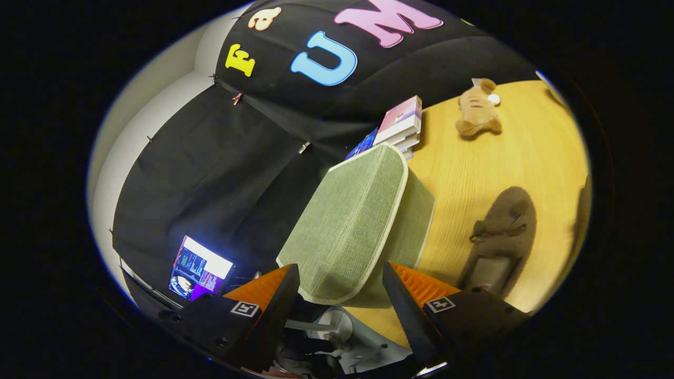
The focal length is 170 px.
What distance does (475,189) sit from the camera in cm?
25.4

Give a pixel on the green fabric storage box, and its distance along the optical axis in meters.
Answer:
[352,226], 0.186 meters

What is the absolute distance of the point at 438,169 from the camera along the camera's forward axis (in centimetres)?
37.2

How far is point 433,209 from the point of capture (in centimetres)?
30.9

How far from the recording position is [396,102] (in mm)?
654

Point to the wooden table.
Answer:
(474, 173)

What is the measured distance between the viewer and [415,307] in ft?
0.228

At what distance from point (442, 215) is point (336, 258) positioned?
0.232 meters

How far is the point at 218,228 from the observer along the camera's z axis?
32.25 inches

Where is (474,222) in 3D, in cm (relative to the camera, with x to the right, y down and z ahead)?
(22.0, 5.0, 22.3)

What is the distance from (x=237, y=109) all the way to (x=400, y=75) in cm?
108.2

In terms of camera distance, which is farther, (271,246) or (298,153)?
(298,153)

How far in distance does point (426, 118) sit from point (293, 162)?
2.746 ft

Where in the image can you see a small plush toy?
(479, 110)

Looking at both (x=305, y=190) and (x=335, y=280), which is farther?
(x=305, y=190)

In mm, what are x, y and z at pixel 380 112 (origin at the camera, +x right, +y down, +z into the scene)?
(192, -480, 751)

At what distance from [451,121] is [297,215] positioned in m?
0.975

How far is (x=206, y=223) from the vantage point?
78.2 cm

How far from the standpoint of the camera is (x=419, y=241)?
27.2cm
